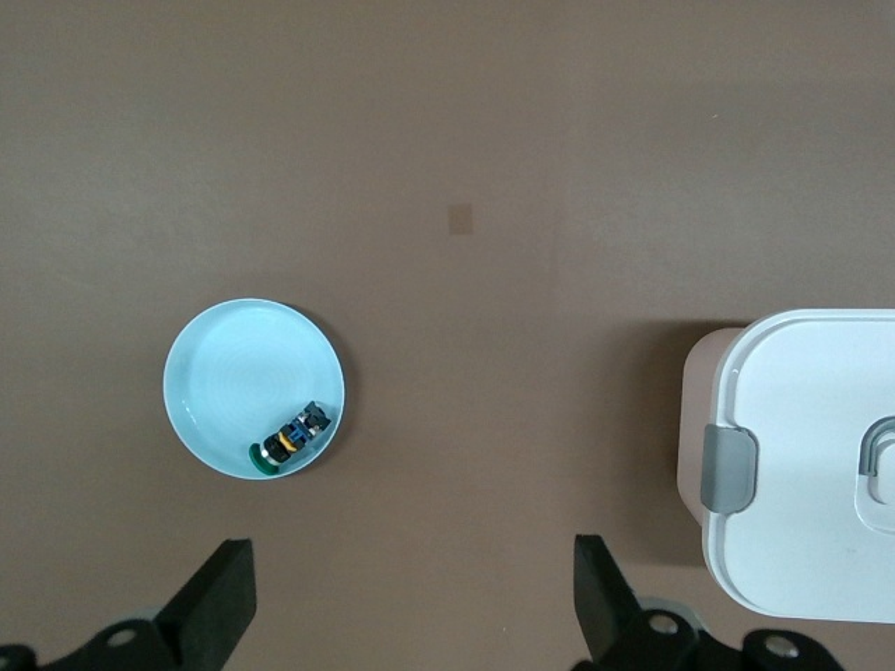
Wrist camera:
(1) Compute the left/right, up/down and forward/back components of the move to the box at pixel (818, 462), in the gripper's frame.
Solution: 28.3 cm to the right, 4.8 cm down, 23.3 cm forward
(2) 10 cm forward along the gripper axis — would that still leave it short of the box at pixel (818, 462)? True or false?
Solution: true
